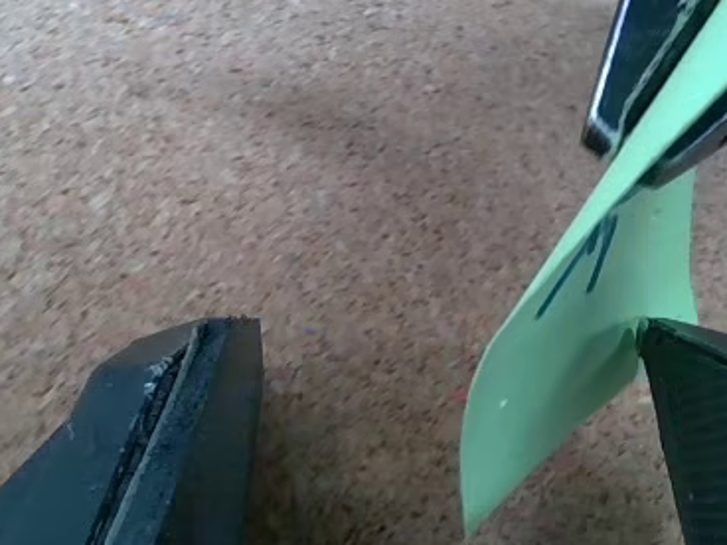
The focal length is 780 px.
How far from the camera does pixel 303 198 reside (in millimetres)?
134

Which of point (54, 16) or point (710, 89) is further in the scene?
point (54, 16)

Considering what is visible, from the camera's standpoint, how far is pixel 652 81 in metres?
0.066

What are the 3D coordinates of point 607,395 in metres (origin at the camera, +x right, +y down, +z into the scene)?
(0.035, 0.018, 0.112)

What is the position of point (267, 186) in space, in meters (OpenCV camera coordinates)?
(-0.017, -0.015, 0.134)

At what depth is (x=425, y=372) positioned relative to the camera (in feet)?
0.373

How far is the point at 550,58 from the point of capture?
176mm

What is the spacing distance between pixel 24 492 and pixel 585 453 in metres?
0.073

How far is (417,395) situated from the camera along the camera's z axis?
0.111 metres

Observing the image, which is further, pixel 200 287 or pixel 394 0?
pixel 394 0

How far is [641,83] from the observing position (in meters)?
0.067

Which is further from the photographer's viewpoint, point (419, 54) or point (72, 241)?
point (419, 54)

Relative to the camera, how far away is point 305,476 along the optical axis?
100 millimetres

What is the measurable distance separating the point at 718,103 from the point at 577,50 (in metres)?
0.125

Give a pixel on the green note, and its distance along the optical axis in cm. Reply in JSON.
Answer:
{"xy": [605, 305], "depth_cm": 10.1}

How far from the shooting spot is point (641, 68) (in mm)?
67

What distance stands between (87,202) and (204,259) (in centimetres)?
2.2

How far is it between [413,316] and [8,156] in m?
0.073
